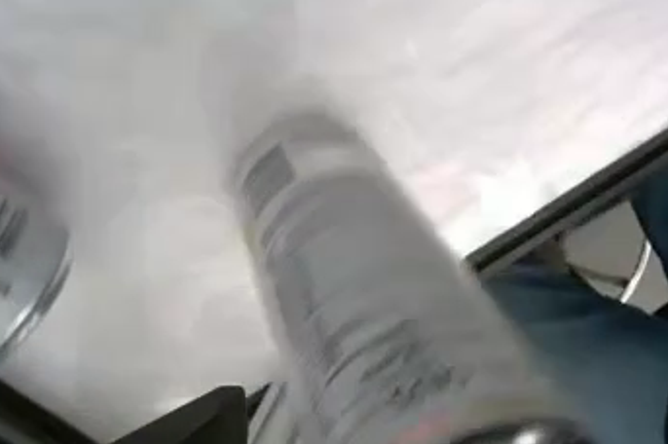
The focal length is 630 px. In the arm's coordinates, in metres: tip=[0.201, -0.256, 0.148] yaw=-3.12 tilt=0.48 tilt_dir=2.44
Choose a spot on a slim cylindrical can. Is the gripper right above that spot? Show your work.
Slim cylindrical can: at (400, 413)
Where the gripper would land: (423, 367)
Offset right in the picture ≈ -0.006 m
Offset up in the picture ≈ -0.006 m
Picture right, in the arm's axes = (cos(yaw), sin(yaw)) = (cos(-3.12), sin(-3.12)) = (-1.000, -0.022)
Picture up, in the arm's axes = (-sin(yaw), cos(yaw)) = (0.022, -1.000)
Move = offset right · picture right + offset up · picture up = -0.006 · (-1.000, -0.022) + (-0.006) · (0.022, -1.000) = (0.006, 0.006) m
Target = tip + move = (0.201, -0.256) + (0.006, 0.006) = (0.207, -0.250) m
Length of the move = √(0.006² + 0.006²) = 0.008 m
Lined up (within 0.02 m)? 0.008 < 0.02, so yes
